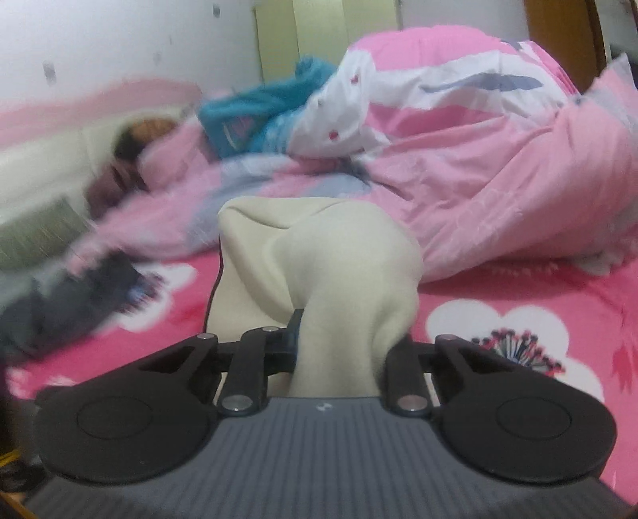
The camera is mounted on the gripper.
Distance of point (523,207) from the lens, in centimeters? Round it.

30 centimeters

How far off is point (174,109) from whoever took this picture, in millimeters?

1242 millimeters

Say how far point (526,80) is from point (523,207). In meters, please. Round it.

0.32 meters

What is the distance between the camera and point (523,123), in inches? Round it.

15 inches

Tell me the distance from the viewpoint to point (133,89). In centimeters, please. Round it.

101 centimeters

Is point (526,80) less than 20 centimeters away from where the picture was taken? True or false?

False

